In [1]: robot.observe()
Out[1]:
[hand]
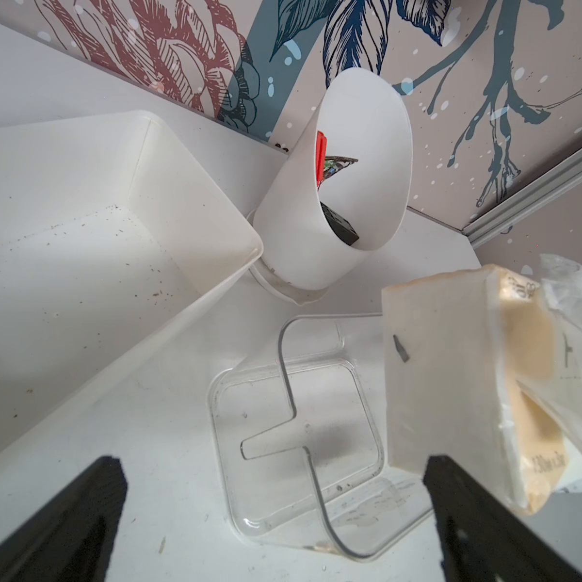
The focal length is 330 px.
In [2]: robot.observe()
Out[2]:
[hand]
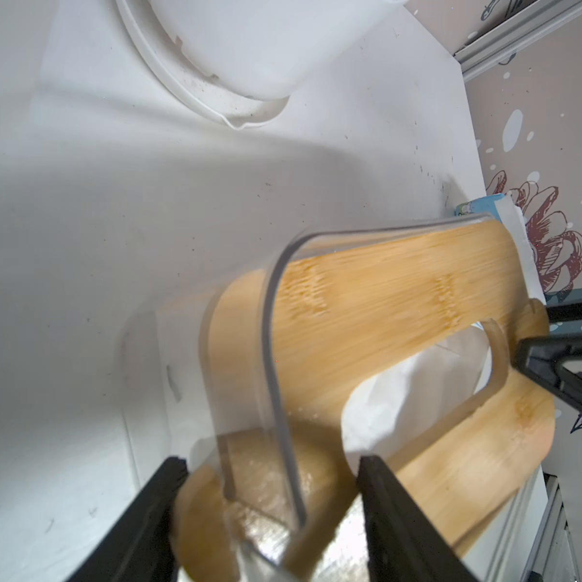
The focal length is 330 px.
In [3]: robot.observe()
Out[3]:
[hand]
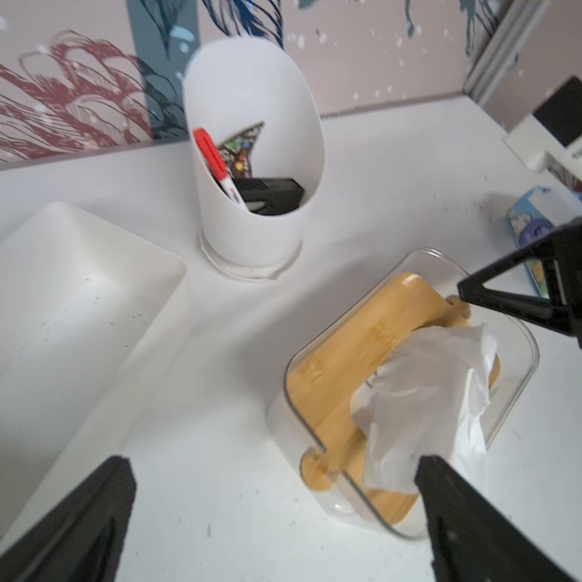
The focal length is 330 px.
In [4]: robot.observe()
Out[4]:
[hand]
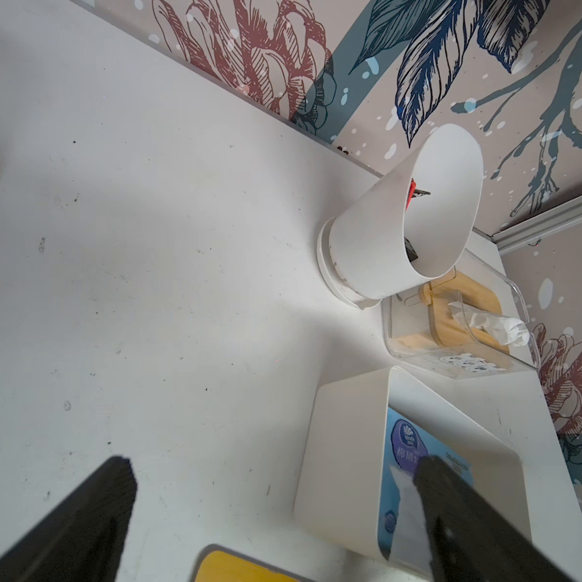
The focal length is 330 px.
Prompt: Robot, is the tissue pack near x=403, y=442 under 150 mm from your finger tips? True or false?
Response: False

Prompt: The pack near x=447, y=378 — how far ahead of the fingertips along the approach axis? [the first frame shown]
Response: Ignoring sideways offset, the pack near x=447, y=378 is ahead of the fingertips along the gripper's pointing direction by 45 mm.

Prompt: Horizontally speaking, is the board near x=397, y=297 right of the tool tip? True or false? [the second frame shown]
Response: True

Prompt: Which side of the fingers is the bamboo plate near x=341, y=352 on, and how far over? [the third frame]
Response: The lateral shift required before the jaws line up with the bamboo plate near x=341, y=352 is 47 mm right.

